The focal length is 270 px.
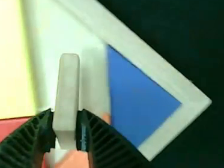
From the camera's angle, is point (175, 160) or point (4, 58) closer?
point (4, 58)

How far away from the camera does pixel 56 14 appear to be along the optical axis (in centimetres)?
13.0

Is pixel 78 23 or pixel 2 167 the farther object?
pixel 78 23

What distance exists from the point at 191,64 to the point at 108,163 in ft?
0.241

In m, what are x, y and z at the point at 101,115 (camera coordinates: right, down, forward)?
(-0.006, 0.017, 0.148)

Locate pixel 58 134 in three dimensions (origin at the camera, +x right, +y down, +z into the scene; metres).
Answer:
(-0.023, 0.022, 0.118)

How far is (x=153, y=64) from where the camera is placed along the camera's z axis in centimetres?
13.9

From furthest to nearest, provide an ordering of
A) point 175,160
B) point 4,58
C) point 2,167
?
point 175,160
point 4,58
point 2,167

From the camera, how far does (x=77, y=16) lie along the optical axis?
12.9cm

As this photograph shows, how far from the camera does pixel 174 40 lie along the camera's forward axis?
5.48 inches

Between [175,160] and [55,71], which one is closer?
[55,71]

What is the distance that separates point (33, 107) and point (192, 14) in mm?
91

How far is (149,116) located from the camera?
0.148 metres

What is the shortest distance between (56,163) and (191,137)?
0.252ft

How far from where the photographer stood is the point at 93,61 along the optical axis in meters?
0.139

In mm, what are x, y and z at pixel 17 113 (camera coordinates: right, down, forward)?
(-49, 15, 138)

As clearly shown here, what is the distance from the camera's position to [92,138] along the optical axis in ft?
0.354

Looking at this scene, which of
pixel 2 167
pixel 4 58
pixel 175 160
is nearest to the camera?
pixel 2 167

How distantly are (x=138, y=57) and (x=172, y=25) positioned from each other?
2.2 cm

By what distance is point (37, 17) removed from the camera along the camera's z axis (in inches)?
5.09

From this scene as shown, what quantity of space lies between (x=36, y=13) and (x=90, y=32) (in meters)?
0.028

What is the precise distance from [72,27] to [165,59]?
4.9 centimetres

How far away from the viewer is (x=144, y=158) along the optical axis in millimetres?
100
